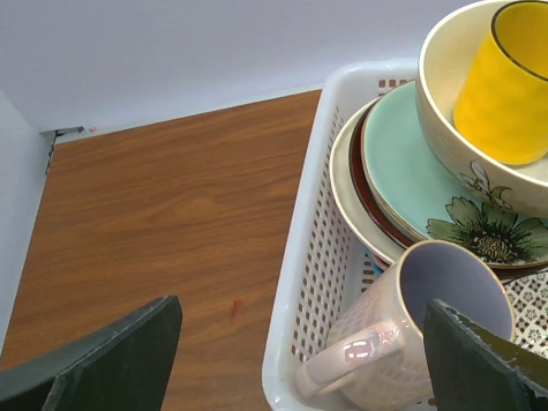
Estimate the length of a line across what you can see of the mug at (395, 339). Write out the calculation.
Actual size ≈ 13.7 cm
Opposite edges: (321, 394), (491, 271)
Size in the image = √((491 - 321)² + (394 - 271)²) = 210 px
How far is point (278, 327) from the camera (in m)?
0.299
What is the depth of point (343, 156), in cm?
38.5
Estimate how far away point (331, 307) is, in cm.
37.7
